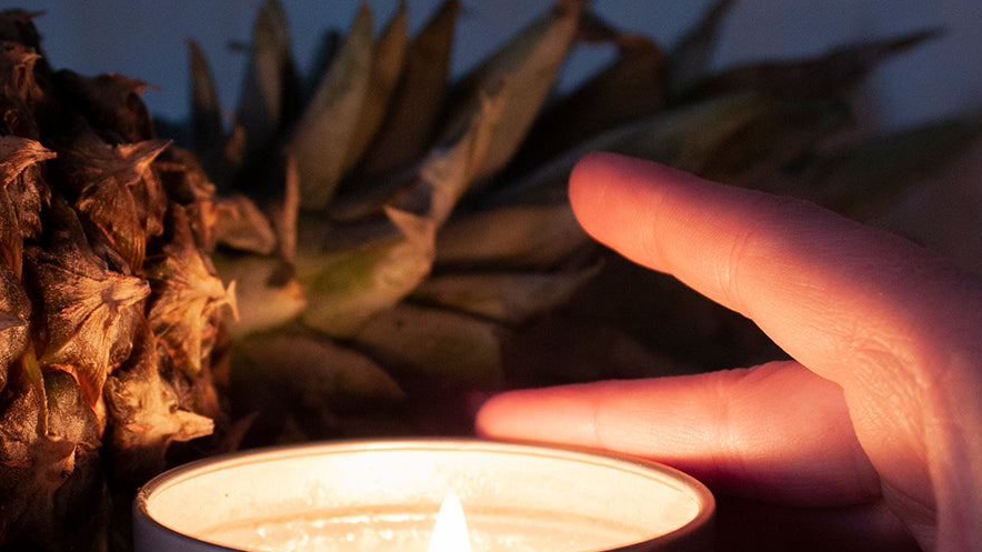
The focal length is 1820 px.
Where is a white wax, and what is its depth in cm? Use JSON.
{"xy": [414, 494], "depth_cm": 27.6}
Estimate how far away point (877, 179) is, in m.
0.35
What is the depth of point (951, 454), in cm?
22.1
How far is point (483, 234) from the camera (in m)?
0.30
